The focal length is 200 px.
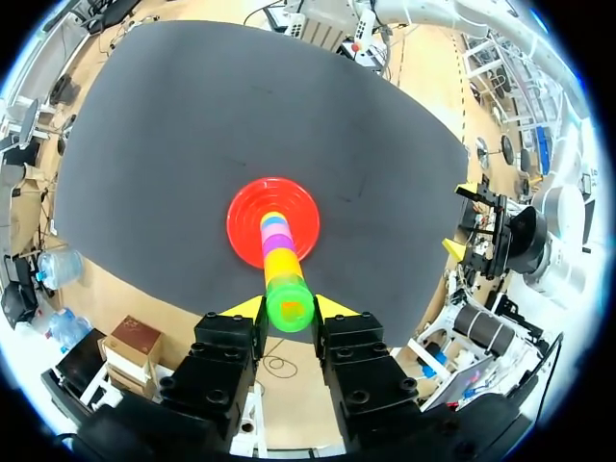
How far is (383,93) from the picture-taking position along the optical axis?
1.250 feet

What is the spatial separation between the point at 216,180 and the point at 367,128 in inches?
12.94

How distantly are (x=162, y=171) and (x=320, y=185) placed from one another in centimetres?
32.2

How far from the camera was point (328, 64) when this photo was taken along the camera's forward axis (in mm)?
355

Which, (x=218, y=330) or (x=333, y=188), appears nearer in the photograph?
(x=218, y=330)

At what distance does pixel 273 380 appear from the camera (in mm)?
1173

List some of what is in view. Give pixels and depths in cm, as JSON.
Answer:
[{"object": "green cylinder", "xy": [289, 302], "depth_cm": 11.1}]

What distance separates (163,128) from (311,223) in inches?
14.40

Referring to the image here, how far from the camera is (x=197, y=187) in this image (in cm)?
35.1

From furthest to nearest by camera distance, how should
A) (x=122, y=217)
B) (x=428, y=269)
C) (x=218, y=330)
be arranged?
1. (x=428, y=269)
2. (x=122, y=217)
3. (x=218, y=330)

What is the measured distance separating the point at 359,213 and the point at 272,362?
49.14 inches

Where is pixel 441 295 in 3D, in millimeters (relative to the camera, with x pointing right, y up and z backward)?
(1385, -673, -1514)

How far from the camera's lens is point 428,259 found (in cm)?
45.7

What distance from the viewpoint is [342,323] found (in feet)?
0.292

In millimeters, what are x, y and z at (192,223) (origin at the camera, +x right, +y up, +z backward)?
(-200, 2, -357)

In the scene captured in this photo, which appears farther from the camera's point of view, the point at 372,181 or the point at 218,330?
the point at 372,181

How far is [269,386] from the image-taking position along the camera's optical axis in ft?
3.862

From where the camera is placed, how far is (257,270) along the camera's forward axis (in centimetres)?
38.8
